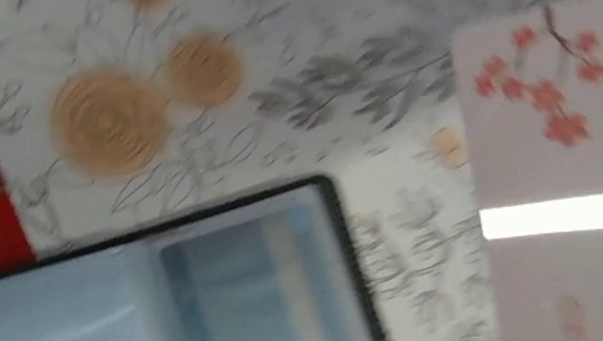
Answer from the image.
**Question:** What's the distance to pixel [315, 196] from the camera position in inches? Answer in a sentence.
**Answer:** It's roughly 9.0 in from the lens.

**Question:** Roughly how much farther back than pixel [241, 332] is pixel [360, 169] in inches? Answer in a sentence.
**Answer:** Depth difference is 1.6 in.

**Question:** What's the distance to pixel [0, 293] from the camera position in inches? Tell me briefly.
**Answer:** Somewhere near 7.0 in.

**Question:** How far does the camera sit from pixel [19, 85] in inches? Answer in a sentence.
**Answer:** Pixel [19, 85] sits about 7.9 in away.

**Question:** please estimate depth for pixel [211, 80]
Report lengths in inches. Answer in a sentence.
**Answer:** That's 9.0 in.

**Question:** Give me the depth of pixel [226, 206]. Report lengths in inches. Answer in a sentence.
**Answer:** I'd say 8.7 in.

